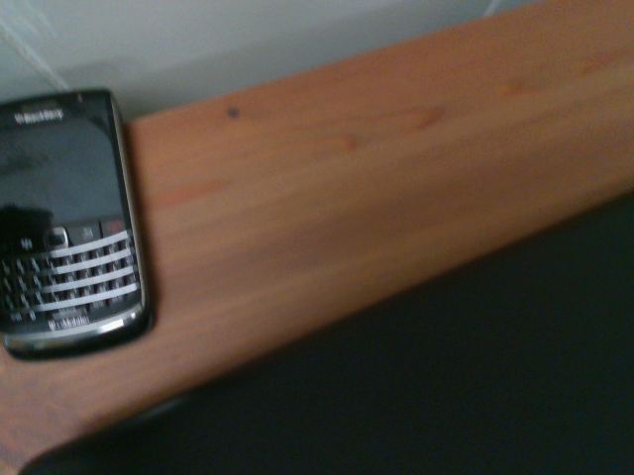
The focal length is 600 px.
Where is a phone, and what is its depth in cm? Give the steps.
Position in the image: (73, 279)
Edge pixels: (52, 95), (77, 349)
Size in the image = sqrt((77 - 52)**2 + (349 - 95)**2) = 255 px
Real size ~ 10.2 cm
Depth = focal length * real size / size in the image = 600 * 10.2 / 255 = 24.0 cm
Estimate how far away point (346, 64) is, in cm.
26.8
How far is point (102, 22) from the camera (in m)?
0.24
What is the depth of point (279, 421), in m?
0.22
